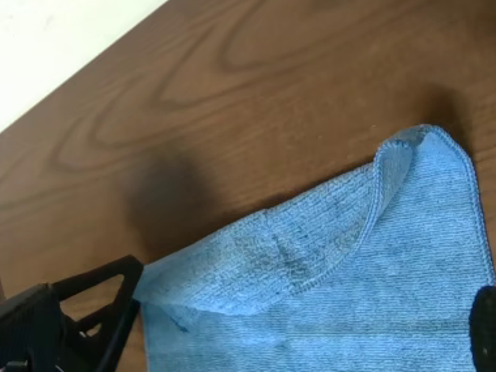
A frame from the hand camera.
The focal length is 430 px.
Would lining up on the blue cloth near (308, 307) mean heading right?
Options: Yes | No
Yes
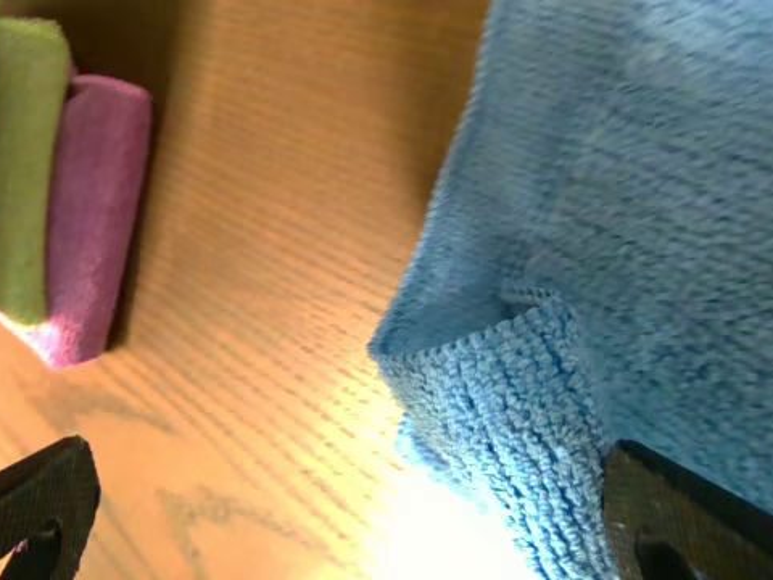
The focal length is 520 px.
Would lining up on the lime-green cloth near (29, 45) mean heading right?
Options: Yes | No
No
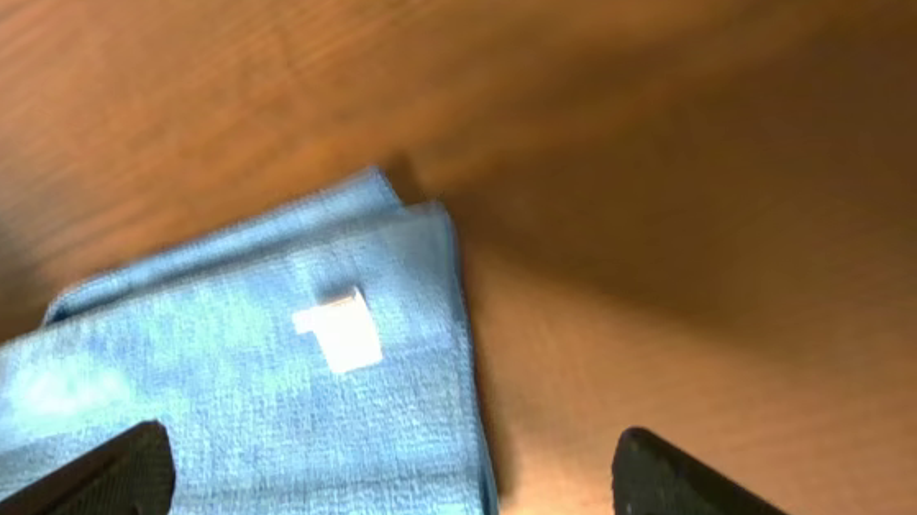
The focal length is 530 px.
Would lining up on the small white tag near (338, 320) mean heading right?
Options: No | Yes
No
